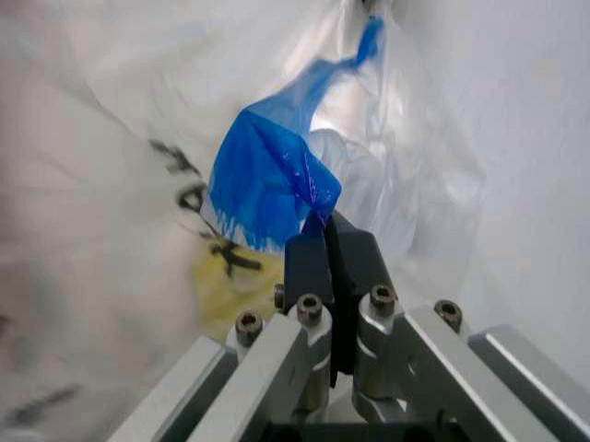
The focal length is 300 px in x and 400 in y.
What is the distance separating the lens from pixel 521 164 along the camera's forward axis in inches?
8.76

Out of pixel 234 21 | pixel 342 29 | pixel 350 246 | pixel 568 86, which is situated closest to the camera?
pixel 350 246

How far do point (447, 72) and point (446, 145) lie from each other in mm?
45

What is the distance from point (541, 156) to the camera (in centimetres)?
21.7

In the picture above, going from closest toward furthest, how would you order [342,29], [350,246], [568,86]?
[350,246] < [568,86] < [342,29]

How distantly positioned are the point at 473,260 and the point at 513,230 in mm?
32

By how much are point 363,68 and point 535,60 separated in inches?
4.95

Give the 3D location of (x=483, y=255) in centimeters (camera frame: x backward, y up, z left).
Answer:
(-23.5, -1.9, -15.1)

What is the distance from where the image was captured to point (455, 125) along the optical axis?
0.801 ft

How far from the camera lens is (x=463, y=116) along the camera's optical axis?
0.242 metres

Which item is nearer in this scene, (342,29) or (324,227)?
(324,227)

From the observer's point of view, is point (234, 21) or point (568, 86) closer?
point (568, 86)

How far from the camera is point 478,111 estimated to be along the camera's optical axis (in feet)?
0.775

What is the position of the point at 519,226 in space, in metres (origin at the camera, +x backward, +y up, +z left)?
(-0.223, -0.002, -0.171)

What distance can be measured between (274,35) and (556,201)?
0.281 meters

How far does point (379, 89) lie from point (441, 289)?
13.9 centimetres

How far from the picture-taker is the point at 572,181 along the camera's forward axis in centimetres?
20.8

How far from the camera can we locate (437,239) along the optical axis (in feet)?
0.822

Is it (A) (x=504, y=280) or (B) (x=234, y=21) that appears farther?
(B) (x=234, y=21)

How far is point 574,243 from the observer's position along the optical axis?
0.208 meters

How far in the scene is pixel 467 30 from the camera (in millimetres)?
240

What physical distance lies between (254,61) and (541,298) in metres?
0.316

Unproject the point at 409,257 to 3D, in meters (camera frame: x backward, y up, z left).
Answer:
(-0.257, -0.021, -0.101)
